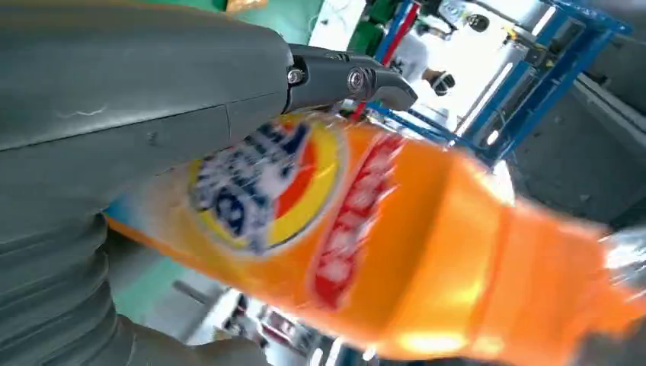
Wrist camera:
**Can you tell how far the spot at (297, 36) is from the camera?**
822 mm.

